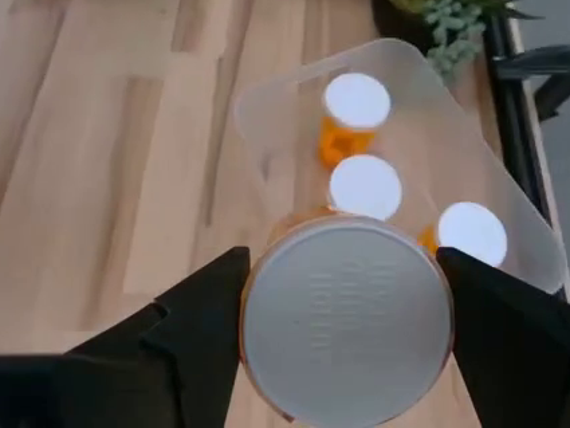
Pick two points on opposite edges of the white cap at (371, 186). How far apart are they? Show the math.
Physical size ~ 4.5 cm
Opposite edges: (330, 177), (401, 193)
Apparent size = sqrt((401 - 330)**2 + (193 - 177)**2) = 73 px
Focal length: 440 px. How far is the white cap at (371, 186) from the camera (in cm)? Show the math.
Distance = focal length * physical size / apparent size = 440 * 4.5 / 73 = 27.1 cm
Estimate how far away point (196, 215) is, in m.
0.320
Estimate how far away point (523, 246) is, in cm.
27.1
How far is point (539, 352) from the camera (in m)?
0.067
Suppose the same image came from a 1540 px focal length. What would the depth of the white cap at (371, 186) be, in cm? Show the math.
Distance = focal length * physical size / apparent size = 1540 * 4.5 / 73 = 94.9 cm
